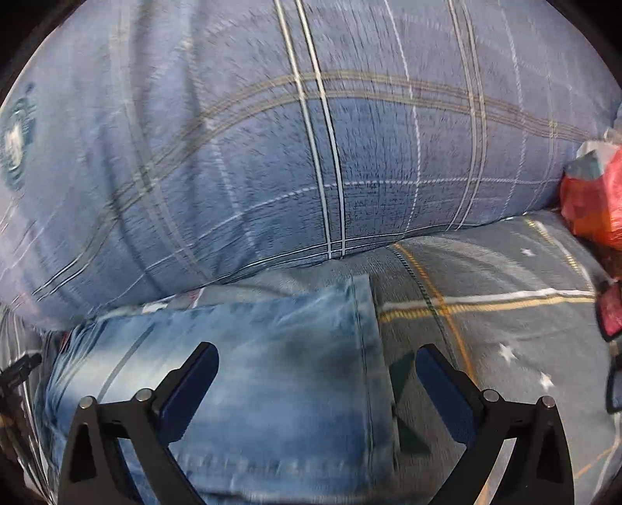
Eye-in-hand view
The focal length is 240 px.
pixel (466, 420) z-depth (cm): 5.8
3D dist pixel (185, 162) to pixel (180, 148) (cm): 1.2
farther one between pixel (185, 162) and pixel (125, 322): pixel (125, 322)
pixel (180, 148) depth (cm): 14.7
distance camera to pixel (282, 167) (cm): 16.8
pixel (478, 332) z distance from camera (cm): 14.9
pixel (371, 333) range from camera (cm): 16.0
